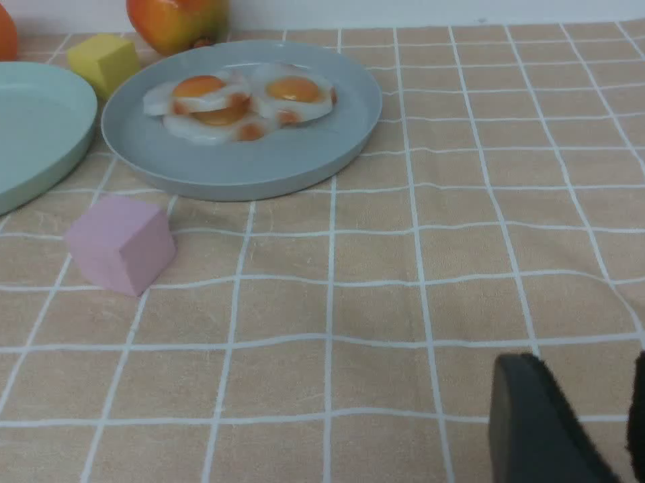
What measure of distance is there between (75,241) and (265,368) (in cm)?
11.4

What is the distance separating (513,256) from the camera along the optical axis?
0.322 m

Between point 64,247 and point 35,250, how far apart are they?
0.050ft

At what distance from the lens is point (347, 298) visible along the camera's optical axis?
0.307 meters

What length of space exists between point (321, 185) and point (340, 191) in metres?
0.014

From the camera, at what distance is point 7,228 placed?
361 mm

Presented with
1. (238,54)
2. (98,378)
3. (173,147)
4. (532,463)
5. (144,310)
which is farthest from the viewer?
(238,54)

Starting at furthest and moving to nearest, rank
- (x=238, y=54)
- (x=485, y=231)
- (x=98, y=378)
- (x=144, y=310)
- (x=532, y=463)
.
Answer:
(x=238, y=54), (x=485, y=231), (x=144, y=310), (x=98, y=378), (x=532, y=463)

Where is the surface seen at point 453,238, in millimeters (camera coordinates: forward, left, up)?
(335, -72, 2)

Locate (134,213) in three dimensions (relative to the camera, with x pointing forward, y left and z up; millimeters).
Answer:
(312, 95, 14)

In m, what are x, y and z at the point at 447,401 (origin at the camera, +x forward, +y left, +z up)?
(0.260, -0.054, -0.069)

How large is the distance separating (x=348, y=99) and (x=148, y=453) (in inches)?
11.18

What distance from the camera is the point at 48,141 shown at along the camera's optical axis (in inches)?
16.49

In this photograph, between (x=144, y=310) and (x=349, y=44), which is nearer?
(x=144, y=310)

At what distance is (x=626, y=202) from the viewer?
1.153 feet

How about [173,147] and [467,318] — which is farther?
[173,147]

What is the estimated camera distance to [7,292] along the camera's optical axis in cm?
32.4

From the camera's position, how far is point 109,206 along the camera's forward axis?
31.9cm

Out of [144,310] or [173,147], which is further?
[173,147]

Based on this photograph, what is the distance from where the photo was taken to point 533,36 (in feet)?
1.703

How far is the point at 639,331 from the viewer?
0.280 metres

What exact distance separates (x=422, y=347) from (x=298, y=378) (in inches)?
2.33

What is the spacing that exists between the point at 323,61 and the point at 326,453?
12.51 inches
